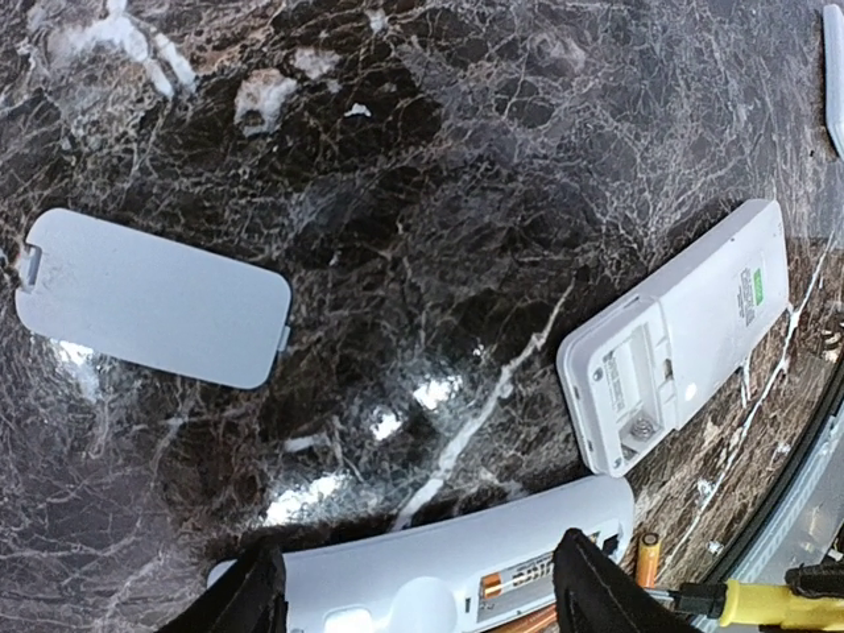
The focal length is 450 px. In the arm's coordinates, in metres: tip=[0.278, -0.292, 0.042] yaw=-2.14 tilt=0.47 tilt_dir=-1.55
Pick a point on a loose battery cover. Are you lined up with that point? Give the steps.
Loose battery cover: at (150, 297)
Going straight down, the gripper lands at: (381, 499)
Gap right in the picture ≈ -0.050 m
Gap up in the picture ≈ 0.060 m
Picture right, in the arm's axes = (cos(yaw), sin(yaw)) = (cos(-2.14), sin(-2.14)) = (-0.539, -0.842)
Picture up, in the arm's axes = (-sin(yaw), cos(yaw)) = (0.842, -0.539)
Move = gap right * picture right + gap up * picture up = -0.050 * (-0.539, -0.842) + 0.060 * (0.842, -0.539) = (0.077, 0.010) m
Target = tip + move = (0.278, -0.292) + (0.077, 0.010) = (0.355, -0.282) m
Length of the move = sqrt(0.077^2 + 0.010^2) = 0.078 m
Lined up (within 0.02 m)? 0.078 >= 0.02, so no
